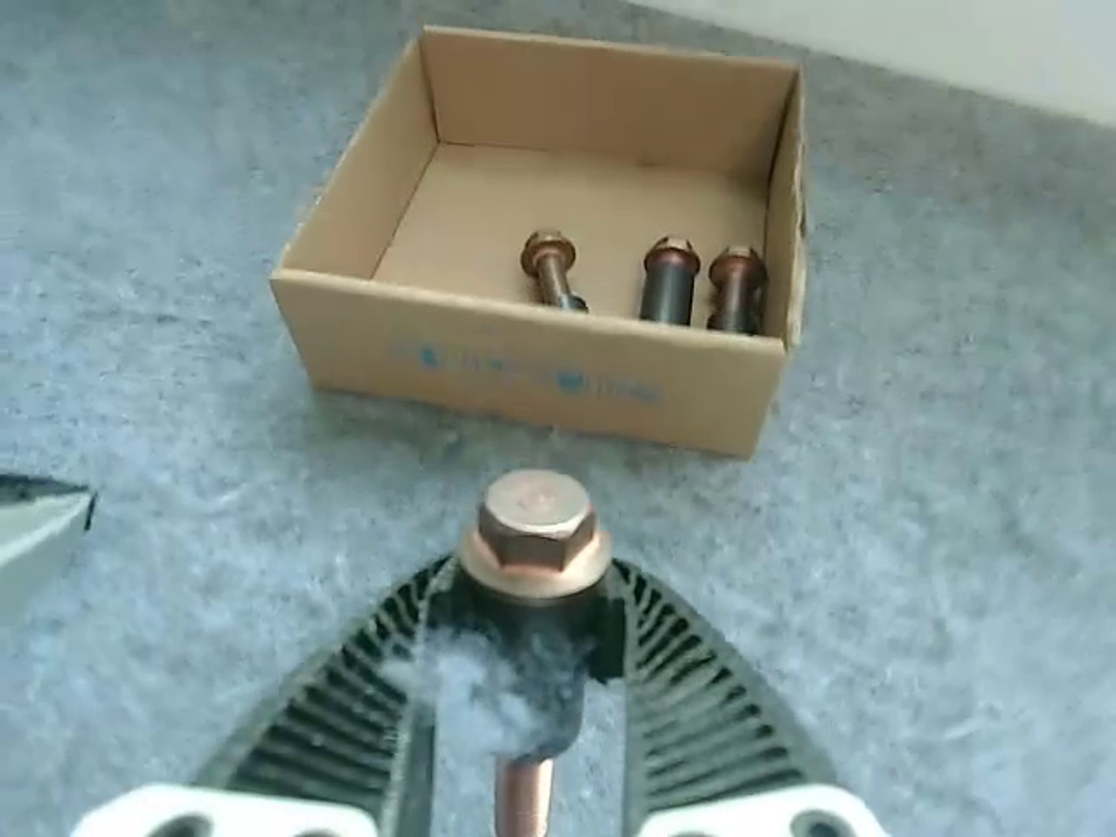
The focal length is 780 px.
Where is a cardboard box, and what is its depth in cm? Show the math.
Pixel: (525, 374)
Opposite edges: (326, 188), (806, 268)
Span in pixels = √((806 − 326)² + (268 − 188)²) = 487 px
True span ≈ 15.9 cm
Depth = focal length × true span / span in pixels = 780 × 15.9 / 487 = 25.5 cm
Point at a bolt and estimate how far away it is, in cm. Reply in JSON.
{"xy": [536, 525], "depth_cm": 10.4}
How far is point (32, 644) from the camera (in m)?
0.22
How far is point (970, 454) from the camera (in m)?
0.26
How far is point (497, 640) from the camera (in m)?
0.11
